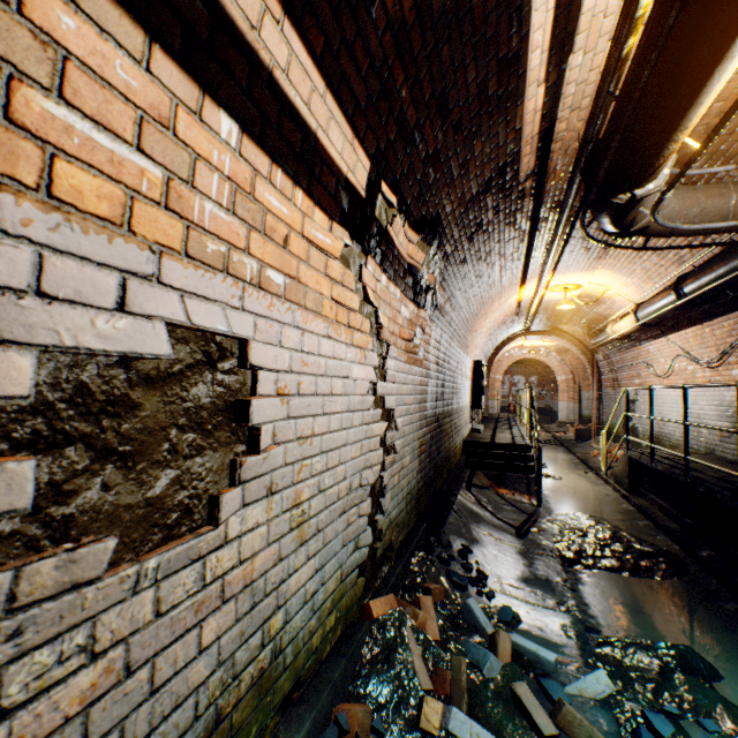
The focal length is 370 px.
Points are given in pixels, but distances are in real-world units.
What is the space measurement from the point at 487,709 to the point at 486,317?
8.04 m

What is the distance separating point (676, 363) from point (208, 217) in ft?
34.1

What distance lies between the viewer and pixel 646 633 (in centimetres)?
320

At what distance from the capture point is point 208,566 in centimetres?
109

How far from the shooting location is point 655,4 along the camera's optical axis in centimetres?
166

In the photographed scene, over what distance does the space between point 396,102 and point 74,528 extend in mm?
2297

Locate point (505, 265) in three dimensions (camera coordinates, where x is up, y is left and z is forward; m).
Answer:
(1.89, -2.50, 6.74)

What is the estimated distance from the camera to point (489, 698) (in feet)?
6.85

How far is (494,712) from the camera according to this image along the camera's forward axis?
2.01 meters

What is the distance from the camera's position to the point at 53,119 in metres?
0.68

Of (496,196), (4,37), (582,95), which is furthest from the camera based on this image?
(496,196)

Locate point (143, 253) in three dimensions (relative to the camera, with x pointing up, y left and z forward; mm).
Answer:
(271, 527, 862)

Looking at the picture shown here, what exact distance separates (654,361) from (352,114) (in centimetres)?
1081

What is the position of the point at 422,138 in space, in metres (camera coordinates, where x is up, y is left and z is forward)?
(1.52, -0.35, 2.44)

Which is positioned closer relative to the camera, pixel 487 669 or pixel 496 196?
pixel 487 669

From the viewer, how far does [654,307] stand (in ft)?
22.6

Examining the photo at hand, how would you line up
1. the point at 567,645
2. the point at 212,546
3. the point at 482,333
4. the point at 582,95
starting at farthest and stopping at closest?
the point at 482,333
the point at 582,95
the point at 567,645
the point at 212,546

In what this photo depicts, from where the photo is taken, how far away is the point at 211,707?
1.11m

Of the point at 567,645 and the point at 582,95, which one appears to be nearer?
the point at 567,645

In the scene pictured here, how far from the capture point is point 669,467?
220 inches

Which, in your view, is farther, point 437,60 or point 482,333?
point 482,333

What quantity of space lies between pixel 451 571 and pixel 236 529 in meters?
2.76

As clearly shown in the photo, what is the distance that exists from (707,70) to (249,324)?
238cm
